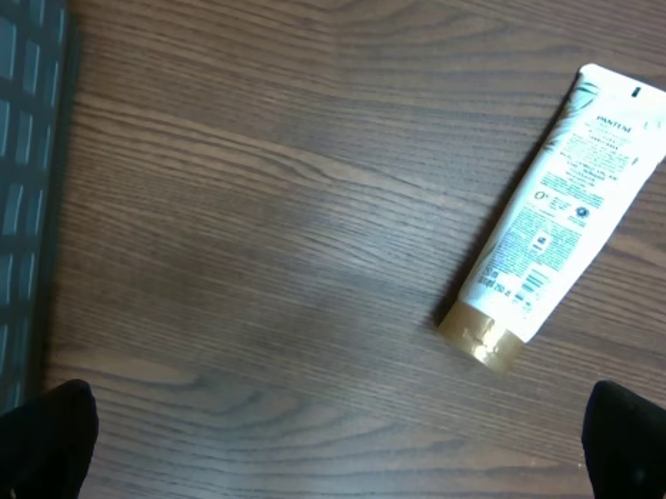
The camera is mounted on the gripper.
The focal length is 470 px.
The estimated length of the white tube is 8.1 in.
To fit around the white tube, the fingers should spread 2.4 in.
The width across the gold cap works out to 1.0 in.
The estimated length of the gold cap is 1.8 in.
